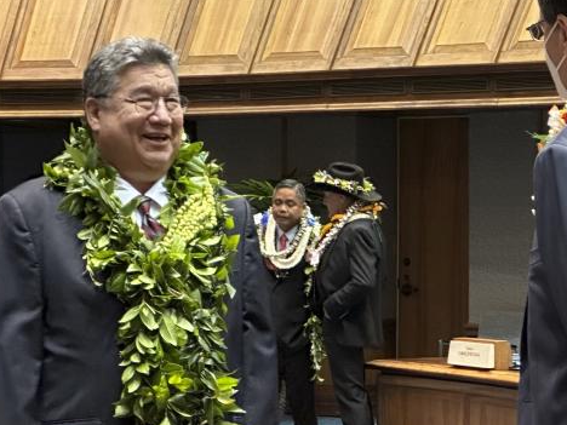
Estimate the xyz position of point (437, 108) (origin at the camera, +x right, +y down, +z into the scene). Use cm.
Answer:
(112, -75, 1118)

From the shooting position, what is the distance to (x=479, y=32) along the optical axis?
11.0m

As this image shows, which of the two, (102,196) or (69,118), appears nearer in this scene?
(102,196)

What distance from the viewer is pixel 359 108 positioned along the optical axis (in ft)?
38.0

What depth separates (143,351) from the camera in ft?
10.8

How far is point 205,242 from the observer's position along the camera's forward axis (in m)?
3.50

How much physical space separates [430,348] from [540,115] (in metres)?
2.35

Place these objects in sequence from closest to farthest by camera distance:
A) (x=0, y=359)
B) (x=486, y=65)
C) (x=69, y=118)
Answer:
1. (x=0, y=359)
2. (x=486, y=65)
3. (x=69, y=118)

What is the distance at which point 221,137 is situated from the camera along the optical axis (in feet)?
46.6

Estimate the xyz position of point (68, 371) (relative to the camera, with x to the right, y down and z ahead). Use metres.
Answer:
(-0.45, 0.33, 3.28)

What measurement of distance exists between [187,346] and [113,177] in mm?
407

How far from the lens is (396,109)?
11.4 m

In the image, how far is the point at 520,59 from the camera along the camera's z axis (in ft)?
34.9

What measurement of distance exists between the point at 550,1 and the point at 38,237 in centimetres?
138

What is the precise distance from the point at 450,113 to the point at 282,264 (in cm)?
329

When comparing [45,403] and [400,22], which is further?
[400,22]

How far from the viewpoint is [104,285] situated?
3.34 m

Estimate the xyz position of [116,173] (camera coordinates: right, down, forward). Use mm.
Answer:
(-369, -86, 3478)

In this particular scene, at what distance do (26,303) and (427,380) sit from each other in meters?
6.05

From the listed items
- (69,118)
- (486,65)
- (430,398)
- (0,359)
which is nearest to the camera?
(0,359)

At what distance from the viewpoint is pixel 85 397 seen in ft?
10.8

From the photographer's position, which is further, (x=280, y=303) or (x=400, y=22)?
(x=400, y=22)

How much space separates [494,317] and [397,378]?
70 centimetres
